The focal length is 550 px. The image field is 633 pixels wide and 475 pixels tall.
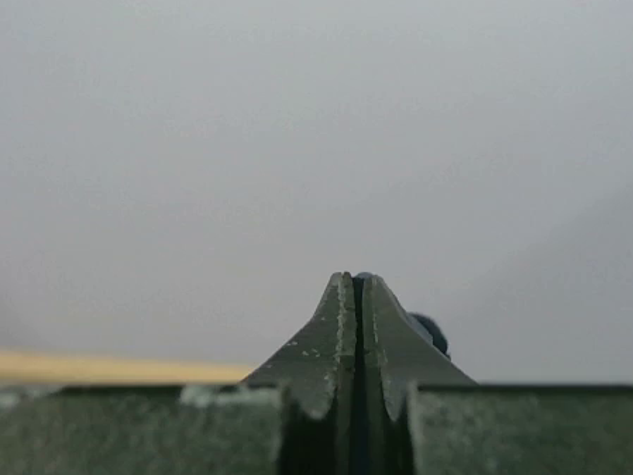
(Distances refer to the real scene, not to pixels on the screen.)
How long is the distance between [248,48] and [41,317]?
39.2cm

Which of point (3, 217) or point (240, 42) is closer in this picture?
point (240, 42)

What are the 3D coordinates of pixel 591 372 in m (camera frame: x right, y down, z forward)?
(0.277, 0.137, 0.537)

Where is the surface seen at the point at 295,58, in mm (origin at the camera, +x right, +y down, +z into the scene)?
(-20, -179, 549)

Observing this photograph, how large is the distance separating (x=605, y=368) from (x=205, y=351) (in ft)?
1.385

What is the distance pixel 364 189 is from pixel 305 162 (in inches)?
2.62

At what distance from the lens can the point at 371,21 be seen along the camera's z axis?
20.73 inches

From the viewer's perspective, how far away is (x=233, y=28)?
0.559 m

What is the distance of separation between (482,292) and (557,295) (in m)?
0.073

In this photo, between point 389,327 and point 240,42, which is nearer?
point 389,327

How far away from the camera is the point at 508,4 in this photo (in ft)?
1.624

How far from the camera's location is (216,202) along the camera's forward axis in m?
0.593

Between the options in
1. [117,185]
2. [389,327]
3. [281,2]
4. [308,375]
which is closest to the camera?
[308,375]

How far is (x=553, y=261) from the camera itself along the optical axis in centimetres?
52.5

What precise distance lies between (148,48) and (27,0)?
5.86 inches

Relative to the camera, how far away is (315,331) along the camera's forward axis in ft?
0.342

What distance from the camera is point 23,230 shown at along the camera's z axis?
2.140ft

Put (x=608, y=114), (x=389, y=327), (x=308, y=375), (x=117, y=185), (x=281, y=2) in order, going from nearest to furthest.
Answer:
(x=308, y=375), (x=389, y=327), (x=608, y=114), (x=281, y=2), (x=117, y=185)

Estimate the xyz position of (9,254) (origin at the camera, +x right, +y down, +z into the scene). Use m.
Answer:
(-0.350, 0.019, 0.662)

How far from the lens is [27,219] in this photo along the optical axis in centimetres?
64.8

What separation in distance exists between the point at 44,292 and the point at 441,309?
45.0cm

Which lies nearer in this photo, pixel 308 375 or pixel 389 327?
pixel 308 375

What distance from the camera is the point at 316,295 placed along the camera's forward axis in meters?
0.587
